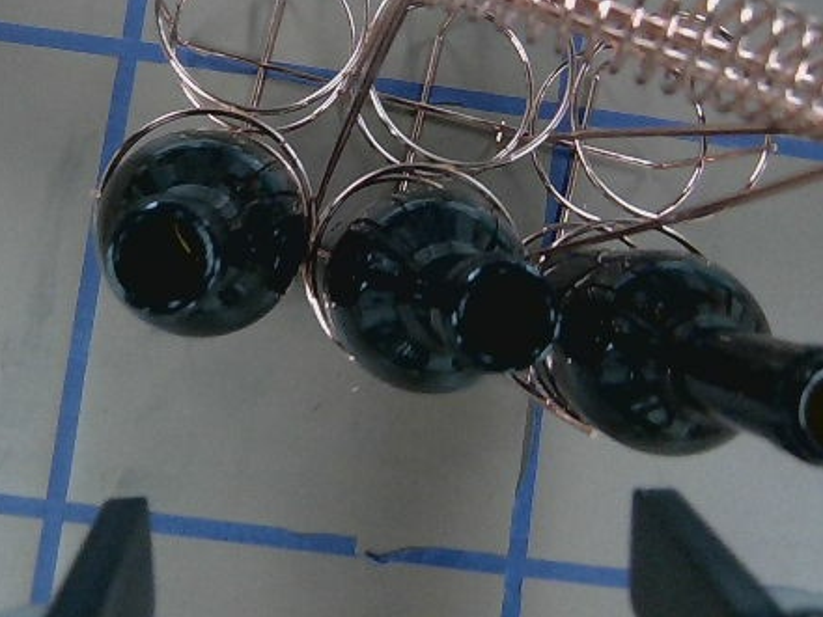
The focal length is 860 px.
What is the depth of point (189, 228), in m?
0.197
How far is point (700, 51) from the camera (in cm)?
13.8
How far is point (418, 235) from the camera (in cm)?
28.7
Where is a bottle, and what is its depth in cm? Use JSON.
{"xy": [667, 358], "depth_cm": 27.6}
